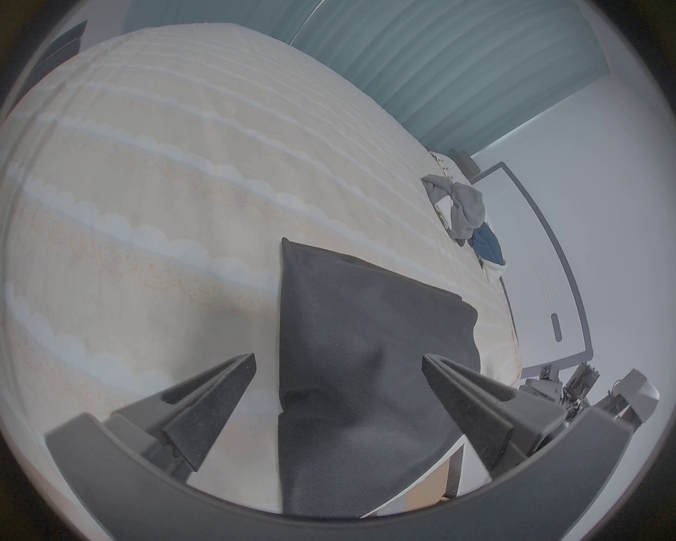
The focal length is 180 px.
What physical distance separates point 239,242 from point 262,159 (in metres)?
0.096

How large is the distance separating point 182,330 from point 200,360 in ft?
0.062

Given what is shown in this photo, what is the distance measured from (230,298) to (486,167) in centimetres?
191.4

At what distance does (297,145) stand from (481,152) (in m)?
1.924

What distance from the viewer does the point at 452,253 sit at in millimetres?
408

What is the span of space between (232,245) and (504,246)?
143.0cm

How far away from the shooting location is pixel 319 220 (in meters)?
0.169

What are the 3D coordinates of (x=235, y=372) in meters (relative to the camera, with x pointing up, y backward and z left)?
(-0.046, -0.070, 0.046)

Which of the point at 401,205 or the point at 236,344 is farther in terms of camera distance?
the point at 401,205

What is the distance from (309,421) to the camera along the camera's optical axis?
0.290ft

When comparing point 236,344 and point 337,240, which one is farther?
point 337,240

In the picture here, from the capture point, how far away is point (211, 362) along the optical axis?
81 millimetres

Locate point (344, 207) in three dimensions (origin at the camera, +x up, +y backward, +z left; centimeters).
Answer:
(7.1, -20.0, -0.8)

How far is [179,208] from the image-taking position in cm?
9.6

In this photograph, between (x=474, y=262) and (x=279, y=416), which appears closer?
(x=279, y=416)

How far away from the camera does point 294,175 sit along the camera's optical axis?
0.172 m

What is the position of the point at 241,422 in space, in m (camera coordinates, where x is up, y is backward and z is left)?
(-0.084, -0.076, 0.053)

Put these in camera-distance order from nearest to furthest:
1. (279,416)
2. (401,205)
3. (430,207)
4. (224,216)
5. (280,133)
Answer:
1. (279,416)
2. (224,216)
3. (280,133)
4. (401,205)
5. (430,207)

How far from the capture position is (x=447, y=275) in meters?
0.329

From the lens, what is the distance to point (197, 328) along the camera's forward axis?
8.4 cm

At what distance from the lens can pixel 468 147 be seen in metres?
1.254

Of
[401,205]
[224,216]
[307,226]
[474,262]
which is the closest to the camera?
[224,216]

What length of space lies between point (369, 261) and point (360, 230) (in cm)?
3.7
